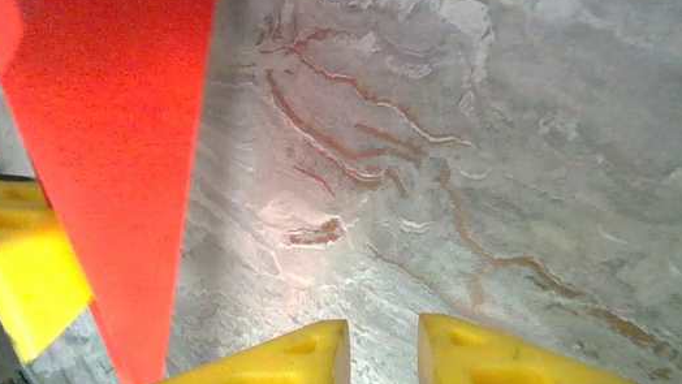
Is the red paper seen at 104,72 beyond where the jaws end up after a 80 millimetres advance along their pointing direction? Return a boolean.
false
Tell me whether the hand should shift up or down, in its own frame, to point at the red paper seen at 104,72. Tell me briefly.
It's up.
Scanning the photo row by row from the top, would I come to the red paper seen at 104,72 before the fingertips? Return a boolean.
True.
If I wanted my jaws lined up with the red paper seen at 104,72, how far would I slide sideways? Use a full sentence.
The horizontal offset in the image from the tool tip to the red paper seen at 104,72 is 7.3 centimetres left.
